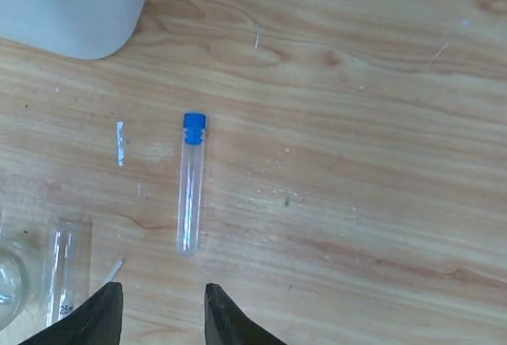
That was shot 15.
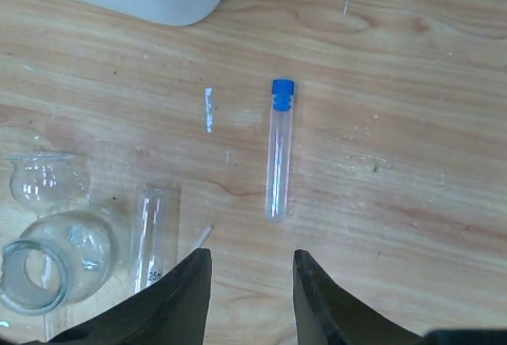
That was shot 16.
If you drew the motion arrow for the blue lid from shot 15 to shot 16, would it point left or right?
right
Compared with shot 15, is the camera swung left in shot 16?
yes
